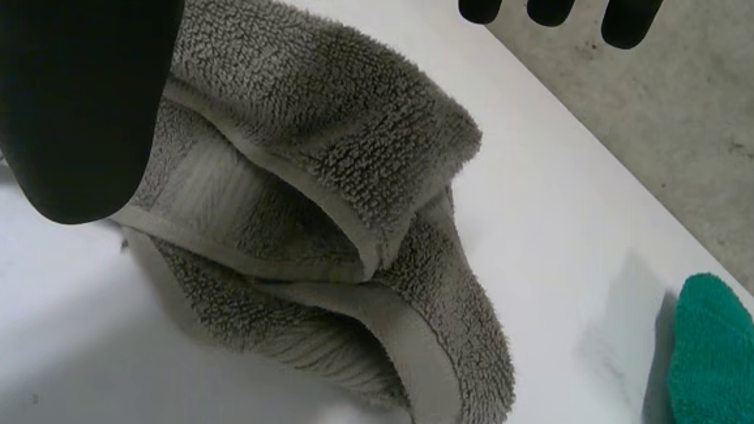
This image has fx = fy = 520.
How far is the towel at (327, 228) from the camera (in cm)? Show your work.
True span ≈ 11.8 cm
Edges: (272, 357), (402, 56)
Span in the image = √((402 − 272)² + (357 − 56)²) = 328 px
Depth = focal length × true span ÷ span in the image = 520 × 11.8 ÷ 328 = 18.7 cm
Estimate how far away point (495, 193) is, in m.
0.388
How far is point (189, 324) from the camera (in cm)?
17.9
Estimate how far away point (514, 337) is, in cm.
28.9
